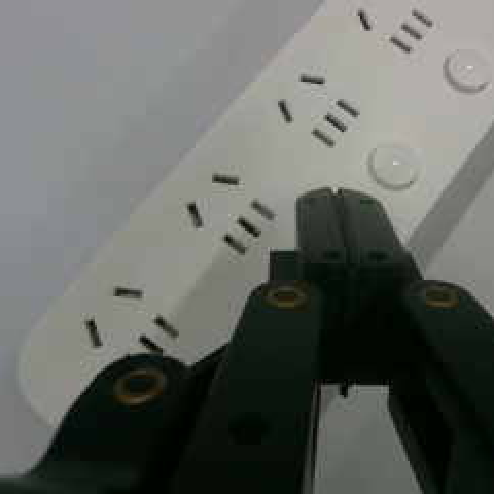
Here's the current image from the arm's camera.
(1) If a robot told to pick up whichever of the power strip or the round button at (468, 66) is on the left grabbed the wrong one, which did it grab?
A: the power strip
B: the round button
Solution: B
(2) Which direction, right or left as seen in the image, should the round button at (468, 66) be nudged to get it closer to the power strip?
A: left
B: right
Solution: A
